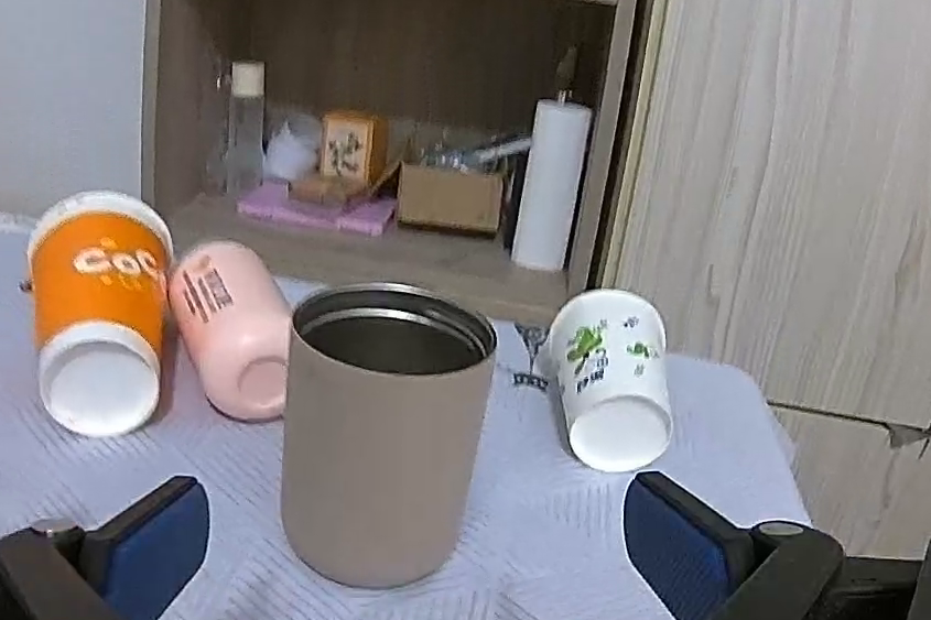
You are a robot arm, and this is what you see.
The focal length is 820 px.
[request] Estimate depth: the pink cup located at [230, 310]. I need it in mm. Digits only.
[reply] 389
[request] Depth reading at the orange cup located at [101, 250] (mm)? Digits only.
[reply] 402
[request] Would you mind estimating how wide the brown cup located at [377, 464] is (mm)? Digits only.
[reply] 69
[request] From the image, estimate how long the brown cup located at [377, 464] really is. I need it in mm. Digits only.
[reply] 117
